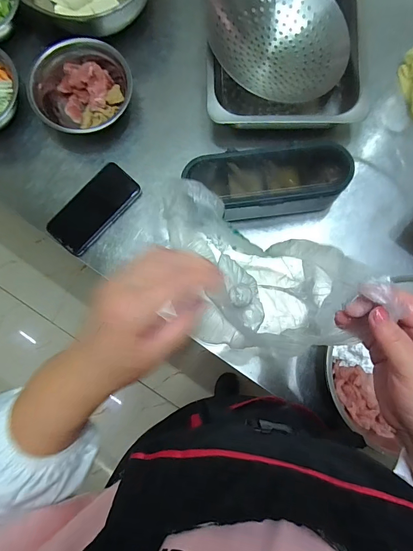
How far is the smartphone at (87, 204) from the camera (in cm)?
58.6
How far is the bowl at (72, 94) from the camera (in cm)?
58.2
